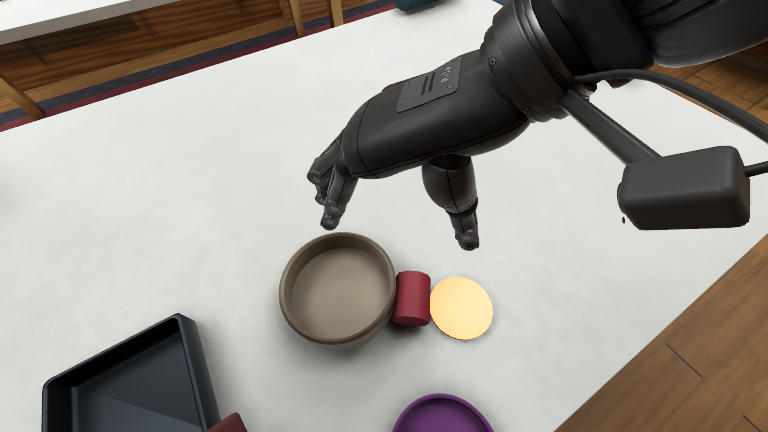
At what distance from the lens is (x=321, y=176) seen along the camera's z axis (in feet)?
0.855

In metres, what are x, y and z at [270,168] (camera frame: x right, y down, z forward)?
(-0.251, -0.105, 0.664)

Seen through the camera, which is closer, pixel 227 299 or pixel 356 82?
pixel 227 299

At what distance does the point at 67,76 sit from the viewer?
7.245 ft

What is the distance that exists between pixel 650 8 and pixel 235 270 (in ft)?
1.906

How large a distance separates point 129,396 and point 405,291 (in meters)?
0.415

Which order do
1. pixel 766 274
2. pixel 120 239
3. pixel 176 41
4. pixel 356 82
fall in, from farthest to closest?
1. pixel 176 41
2. pixel 766 274
3. pixel 356 82
4. pixel 120 239

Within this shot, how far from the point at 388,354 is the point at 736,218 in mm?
433

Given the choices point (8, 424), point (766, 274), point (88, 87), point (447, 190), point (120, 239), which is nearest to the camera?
point (447, 190)

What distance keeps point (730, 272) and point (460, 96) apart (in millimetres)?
1832

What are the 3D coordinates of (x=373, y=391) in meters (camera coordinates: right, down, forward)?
(-0.015, 0.248, 0.423)

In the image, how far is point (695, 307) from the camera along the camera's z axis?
3.918 feet

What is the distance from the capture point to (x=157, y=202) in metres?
0.620

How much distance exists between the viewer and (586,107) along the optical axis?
0.410 ft

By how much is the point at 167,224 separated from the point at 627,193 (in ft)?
2.314

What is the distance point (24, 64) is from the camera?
2.052 metres

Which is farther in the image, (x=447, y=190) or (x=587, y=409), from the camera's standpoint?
(x=587, y=409)

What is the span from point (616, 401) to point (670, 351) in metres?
0.306

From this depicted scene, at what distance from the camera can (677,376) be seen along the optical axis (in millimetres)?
1065

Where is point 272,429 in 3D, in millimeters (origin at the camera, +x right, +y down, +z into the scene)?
(-150, 286, 402)

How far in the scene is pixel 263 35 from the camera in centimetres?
246.9

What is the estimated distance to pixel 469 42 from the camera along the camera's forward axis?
93.6 cm

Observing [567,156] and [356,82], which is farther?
[356,82]
